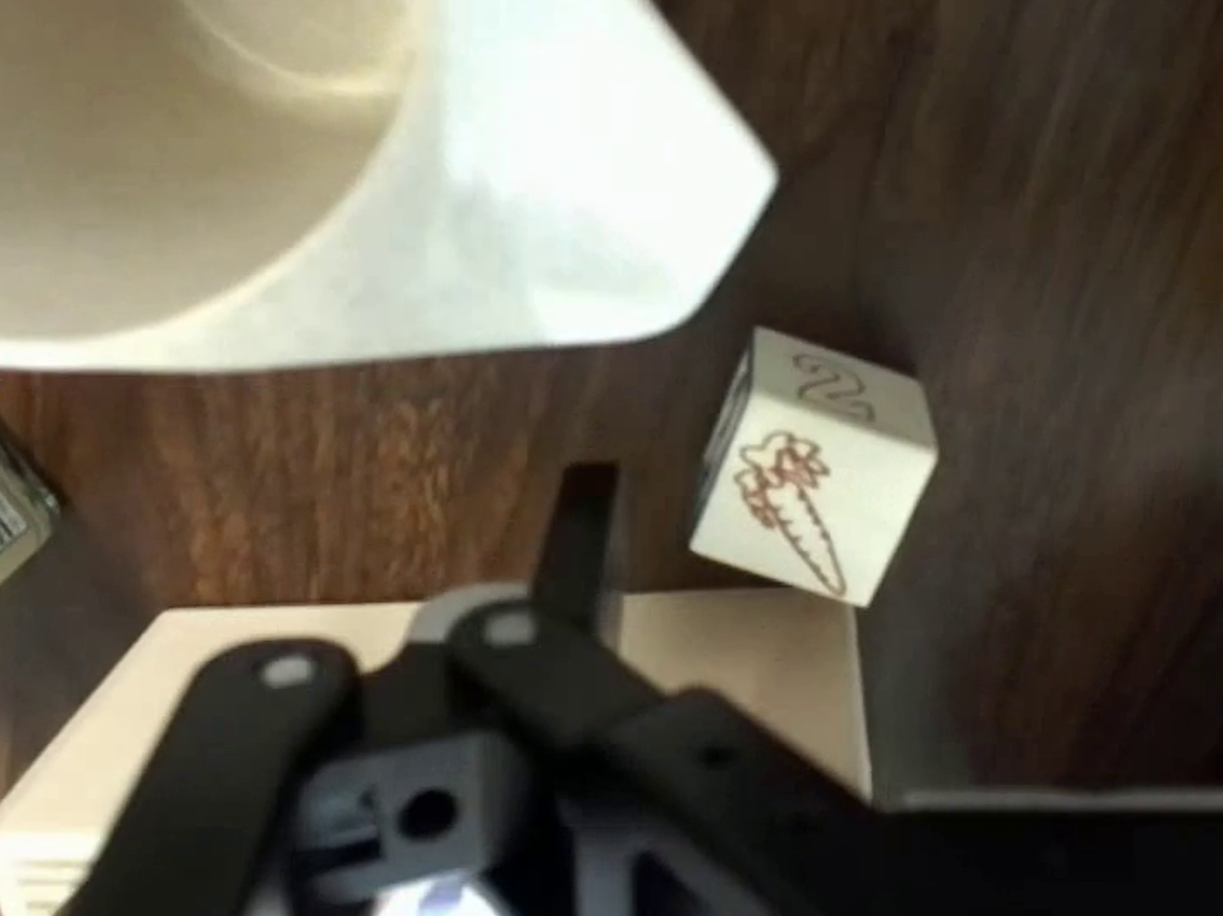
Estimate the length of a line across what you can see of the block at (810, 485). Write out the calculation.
Actual size ≈ 3.9 cm
Endpoints: (777, 583), (853, 358)
Size in pixels = √((853 − 777)² + (583 − 358)²) = 237 px
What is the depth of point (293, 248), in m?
0.11
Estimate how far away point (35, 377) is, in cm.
22.3
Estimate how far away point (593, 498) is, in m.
0.14
